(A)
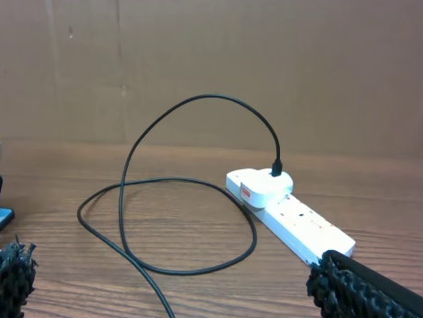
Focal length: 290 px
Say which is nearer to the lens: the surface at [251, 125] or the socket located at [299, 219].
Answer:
socket located at [299, 219]
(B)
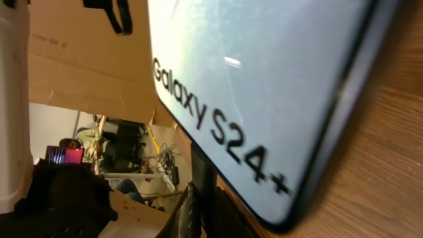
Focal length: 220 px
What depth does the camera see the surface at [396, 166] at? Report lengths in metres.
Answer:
0.300
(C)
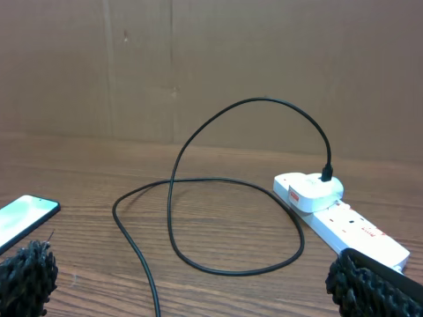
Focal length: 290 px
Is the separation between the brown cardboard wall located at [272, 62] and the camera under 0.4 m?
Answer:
no
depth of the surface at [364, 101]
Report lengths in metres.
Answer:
0.564
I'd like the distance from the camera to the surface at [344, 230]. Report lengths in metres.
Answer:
0.358
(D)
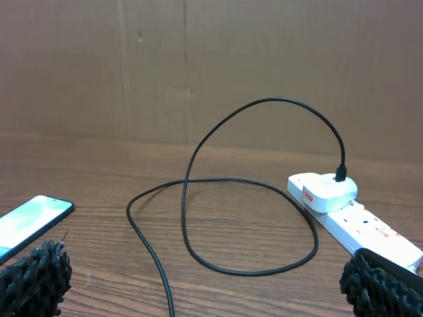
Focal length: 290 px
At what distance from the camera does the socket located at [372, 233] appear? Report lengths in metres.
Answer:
0.344
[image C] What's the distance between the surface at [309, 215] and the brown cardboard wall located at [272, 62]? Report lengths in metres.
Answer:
0.312
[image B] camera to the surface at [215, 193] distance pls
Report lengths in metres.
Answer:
0.082
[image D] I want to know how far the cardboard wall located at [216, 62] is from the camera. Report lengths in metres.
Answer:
0.577
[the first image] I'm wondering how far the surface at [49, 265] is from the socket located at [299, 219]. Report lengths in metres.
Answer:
0.304
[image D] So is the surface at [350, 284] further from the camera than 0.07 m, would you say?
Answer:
yes
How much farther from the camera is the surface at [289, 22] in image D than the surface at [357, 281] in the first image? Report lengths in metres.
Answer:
0.443
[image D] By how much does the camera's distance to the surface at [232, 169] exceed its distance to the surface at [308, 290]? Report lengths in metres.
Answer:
0.247
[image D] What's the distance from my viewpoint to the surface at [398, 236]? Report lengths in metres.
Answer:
0.339
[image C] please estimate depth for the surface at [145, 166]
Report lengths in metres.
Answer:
0.552
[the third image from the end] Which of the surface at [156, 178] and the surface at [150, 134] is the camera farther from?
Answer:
surface at [150, 134]
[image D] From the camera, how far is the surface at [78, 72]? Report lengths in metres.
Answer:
0.641
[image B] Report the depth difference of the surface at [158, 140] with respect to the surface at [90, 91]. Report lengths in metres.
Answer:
2.413
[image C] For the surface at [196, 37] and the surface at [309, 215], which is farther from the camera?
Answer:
surface at [196, 37]
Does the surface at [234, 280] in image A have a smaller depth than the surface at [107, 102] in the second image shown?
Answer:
yes
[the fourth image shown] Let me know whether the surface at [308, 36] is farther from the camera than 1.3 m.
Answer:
no
